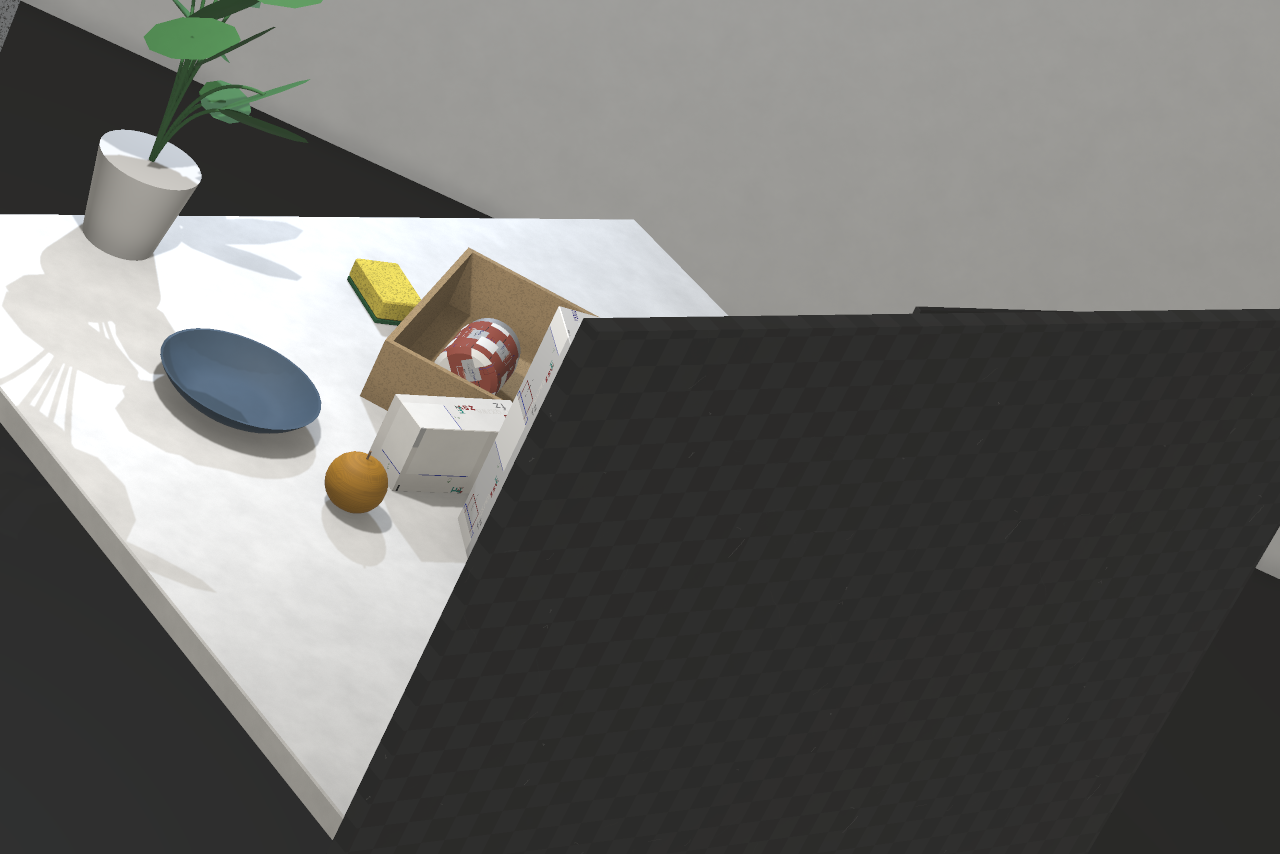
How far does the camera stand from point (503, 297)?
15.856ft

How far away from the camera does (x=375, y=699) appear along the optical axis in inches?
161.77

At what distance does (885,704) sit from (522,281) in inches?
30.83

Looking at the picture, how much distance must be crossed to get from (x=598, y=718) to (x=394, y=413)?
0.573 metres

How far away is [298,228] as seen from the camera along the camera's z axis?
4.864m

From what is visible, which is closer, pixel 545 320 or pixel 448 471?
pixel 448 471

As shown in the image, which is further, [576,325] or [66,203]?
[66,203]

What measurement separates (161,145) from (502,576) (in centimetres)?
101.4

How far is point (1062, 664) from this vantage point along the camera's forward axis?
4462 mm

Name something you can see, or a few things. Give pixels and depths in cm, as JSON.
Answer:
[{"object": "box", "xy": [437, 441], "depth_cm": 444.1}, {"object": "jar", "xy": [483, 354], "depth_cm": 462.1}]

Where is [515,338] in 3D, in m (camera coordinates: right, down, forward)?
(-0.138, -0.098, 4.706)

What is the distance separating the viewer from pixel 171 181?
4595 mm

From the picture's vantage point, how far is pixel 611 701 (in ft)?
13.147

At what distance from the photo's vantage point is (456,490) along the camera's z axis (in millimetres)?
4503

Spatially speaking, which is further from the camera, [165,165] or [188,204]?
[188,204]

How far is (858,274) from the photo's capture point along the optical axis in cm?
706.3

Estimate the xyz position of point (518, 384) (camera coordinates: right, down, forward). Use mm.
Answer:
(-137, -48, 4761)

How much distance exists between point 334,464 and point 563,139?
2726 millimetres
